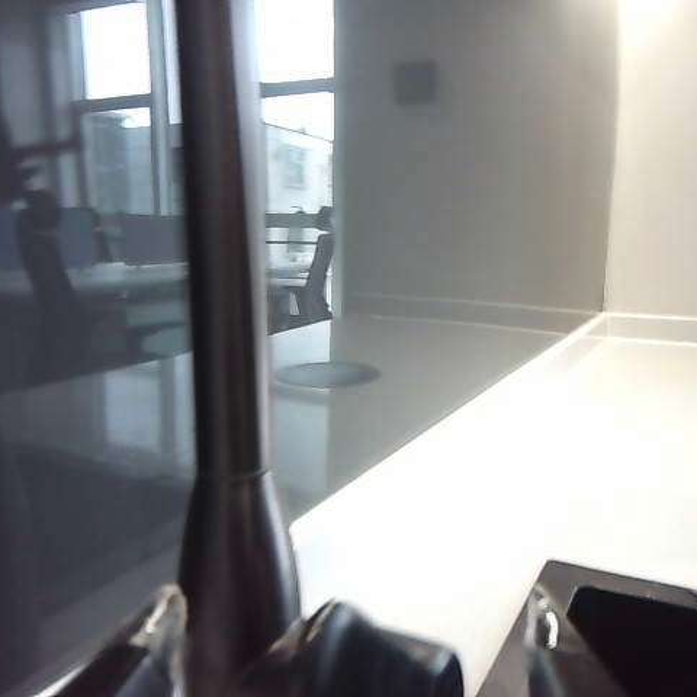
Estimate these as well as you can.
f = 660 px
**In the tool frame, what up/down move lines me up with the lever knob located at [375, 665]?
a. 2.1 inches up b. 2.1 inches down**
b.

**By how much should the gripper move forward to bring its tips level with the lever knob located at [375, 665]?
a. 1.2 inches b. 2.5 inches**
a.

